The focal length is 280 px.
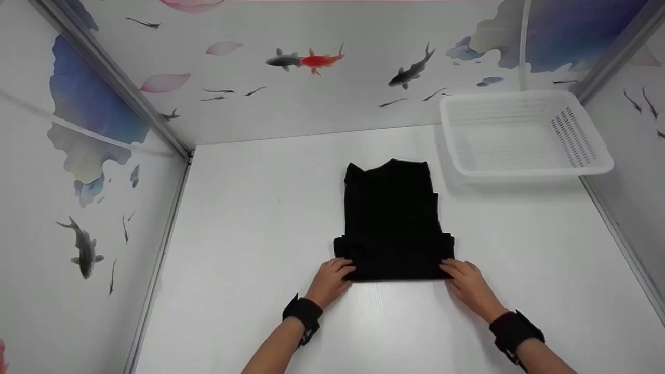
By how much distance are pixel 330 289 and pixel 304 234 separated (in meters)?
0.19

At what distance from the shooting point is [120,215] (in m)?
0.68

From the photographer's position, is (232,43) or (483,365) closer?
(483,365)

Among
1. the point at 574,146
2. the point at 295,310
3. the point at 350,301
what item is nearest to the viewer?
the point at 295,310

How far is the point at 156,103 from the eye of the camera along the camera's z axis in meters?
0.78

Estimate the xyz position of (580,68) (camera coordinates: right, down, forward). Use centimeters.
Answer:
(65.4, -30.6, 71.4)

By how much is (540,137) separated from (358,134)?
20.18 inches

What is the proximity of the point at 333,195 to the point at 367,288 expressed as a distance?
0.852ft

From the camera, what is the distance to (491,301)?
0.53m

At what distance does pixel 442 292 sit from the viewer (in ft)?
2.05

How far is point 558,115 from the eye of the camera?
2.481ft

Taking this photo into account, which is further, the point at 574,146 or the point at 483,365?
the point at 574,146

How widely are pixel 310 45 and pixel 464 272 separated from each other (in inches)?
23.97

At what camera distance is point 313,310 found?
0.55m

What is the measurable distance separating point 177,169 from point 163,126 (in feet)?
0.50

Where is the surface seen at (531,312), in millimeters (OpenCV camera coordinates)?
(439, 271, 593)

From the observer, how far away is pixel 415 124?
2.689 ft

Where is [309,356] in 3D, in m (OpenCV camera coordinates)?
(-0.039, 0.360, 0.585)

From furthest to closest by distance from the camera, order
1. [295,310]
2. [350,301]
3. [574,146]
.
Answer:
[574,146] → [350,301] → [295,310]

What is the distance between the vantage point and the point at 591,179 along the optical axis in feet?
2.56

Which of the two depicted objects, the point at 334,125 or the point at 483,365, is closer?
the point at 483,365

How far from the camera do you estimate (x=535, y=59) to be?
0.69m

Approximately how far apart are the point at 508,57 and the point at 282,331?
0.80 meters
